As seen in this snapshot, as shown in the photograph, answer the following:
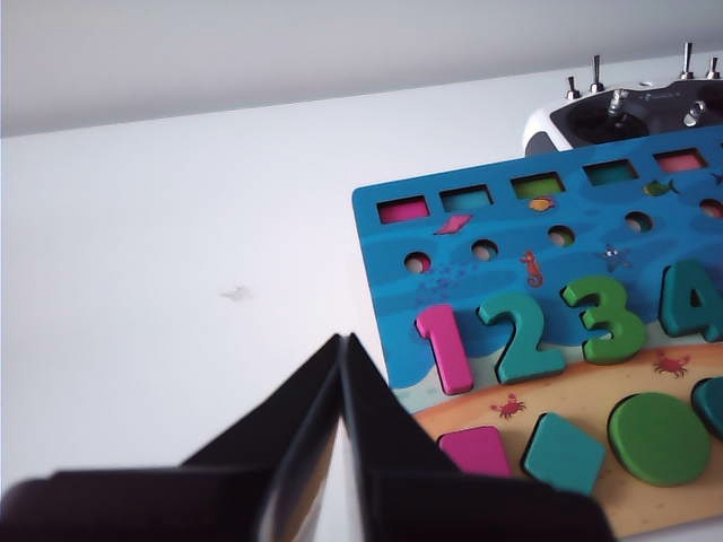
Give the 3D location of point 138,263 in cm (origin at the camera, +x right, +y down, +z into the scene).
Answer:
(-14.9, -0.5, 32.9)

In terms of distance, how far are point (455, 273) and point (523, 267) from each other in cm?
2.9

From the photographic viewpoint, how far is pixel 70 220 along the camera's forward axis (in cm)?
36.5

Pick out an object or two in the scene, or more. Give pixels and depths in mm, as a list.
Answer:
- radio controller (627,113): 303 mm

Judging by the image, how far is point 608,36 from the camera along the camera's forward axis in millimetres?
521

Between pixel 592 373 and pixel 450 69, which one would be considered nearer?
pixel 592 373

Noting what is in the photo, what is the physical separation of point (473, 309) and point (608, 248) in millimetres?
68

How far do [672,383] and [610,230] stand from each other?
0.071 m

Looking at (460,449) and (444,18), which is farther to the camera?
(444,18)

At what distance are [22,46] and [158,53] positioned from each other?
0.345 feet

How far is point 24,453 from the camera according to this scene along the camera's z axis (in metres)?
0.237

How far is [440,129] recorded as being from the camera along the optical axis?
43.8cm

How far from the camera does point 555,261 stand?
0.223 meters

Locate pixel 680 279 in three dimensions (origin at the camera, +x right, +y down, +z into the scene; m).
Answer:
(0.126, 0.003, 0.210)

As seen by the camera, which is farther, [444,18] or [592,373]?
[444,18]

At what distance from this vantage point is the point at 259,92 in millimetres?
477

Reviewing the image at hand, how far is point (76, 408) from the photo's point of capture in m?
0.255

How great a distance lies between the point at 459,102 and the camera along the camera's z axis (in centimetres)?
47.4
